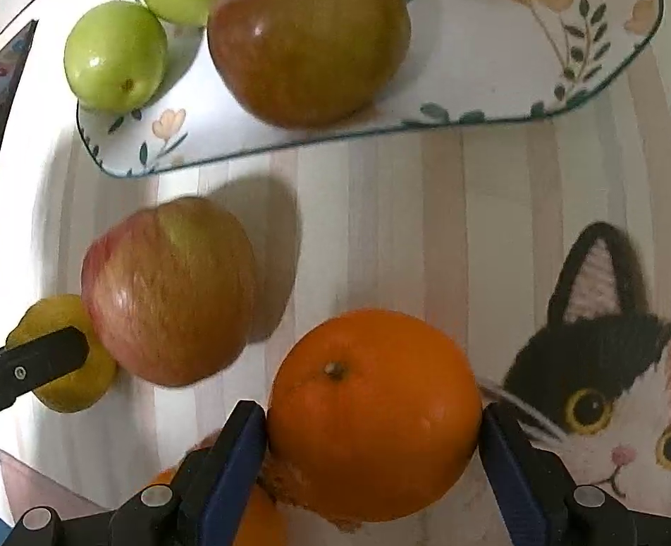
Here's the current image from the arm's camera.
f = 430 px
(1) How far back from the lens is the point at 479,178? Roughly is fine.
Solution: roughly 14 centimetres
(2) How far does the orange at 373,415 lie from the point of view of this shot? Roughly is fine.
Solution: roughly 9 centimetres
(3) Tell me the distance between the dark-red apple at 308,33 and the orange at 373,415. Roughly is fine.
Solution: roughly 10 centimetres
(4) Which is closer: the dark-red apple at 308,33, the point at 571,240?
Solution: the dark-red apple at 308,33
(5) Which is further into the scene, the point at 483,221 or the point at 395,34?
Solution: the point at 483,221
(6) Which of the point at 105,190 and the floral plate at 598,58 is at the greater distance from the camera?
Solution: the point at 105,190
(7) I need to know which is nearer the camera, the point at 571,73 or the point at 189,84.
Solution: the point at 571,73
